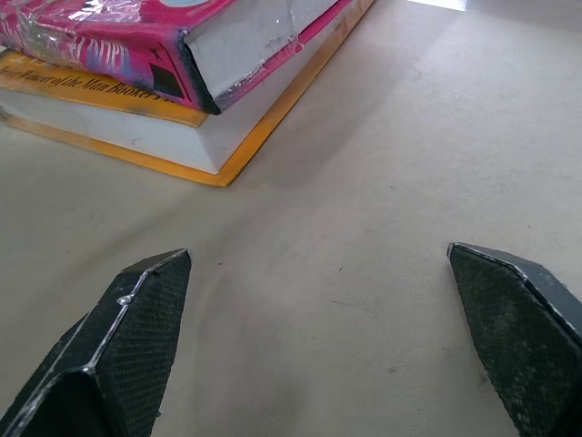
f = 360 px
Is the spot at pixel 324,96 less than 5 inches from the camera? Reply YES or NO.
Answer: NO
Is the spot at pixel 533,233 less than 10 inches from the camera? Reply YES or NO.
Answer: YES
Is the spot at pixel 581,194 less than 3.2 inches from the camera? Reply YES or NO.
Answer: NO
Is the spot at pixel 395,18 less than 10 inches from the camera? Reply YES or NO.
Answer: YES
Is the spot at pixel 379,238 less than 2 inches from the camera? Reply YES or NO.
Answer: NO
